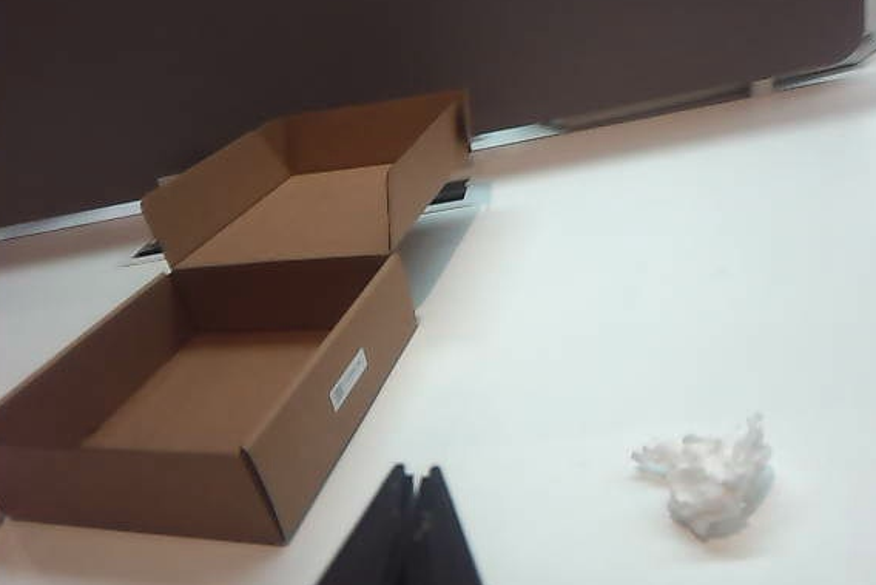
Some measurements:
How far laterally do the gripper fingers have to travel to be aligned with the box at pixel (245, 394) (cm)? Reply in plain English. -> With respect to the gripper tips, the lateral displacement of the box is 15.7 cm left.
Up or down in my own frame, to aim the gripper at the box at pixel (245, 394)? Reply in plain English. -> In the end effector's frame, pointing straight at the box at pixel (245, 394) requires the gripper to move down.
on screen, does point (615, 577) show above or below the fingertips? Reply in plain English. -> In the image, point (615, 577) is below the fingertips.
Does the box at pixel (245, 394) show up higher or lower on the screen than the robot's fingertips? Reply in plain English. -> In the frame, the box at pixel (245, 394) appears higher than the robot's fingertips.
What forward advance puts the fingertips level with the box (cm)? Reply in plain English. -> Counting only the direction the gripper points, the box is ahead of the jaw tips by 27.8 cm.
